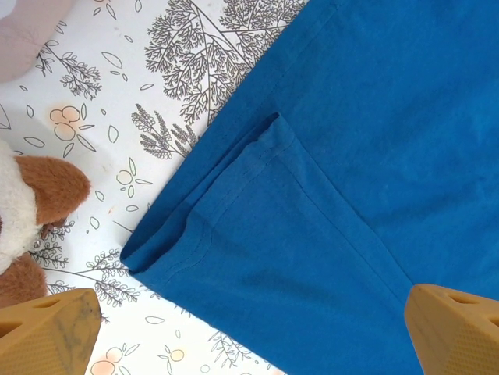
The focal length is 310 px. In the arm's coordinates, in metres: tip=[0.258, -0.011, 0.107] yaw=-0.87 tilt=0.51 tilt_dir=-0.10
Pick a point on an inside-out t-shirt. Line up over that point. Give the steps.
Inside-out t-shirt: at (351, 156)
Going straight down, the gripper lands at: (193, 235)
Gap right in the picture: about 0.111 m
Gap up in the picture: about 0.043 m
Picture right, in the arm's axes = (cos(yaw), sin(yaw)) = (cos(-0.87), sin(-0.87)) = (0.645, -0.764)
Picture up, in the arm's axes = (-sin(yaw), cos(yaw)) = (0.764, 0.645)
Move = gap right * picture right + gap up * picture up = 0.111 * (0.645, -0.764) + 0.043 * (0.764, 0.645) = (0.104, -0.057) m
Target = tip + move = (0.258, -0.011) + (0.104, -0.057) = (0.362, -0.068) m
Distance to move = sqrt(0.104^2 + (-0.057)^2) = 0.119 m
Lined up before the move (within 0.02 m)? 0.119 >= 0.02, so no
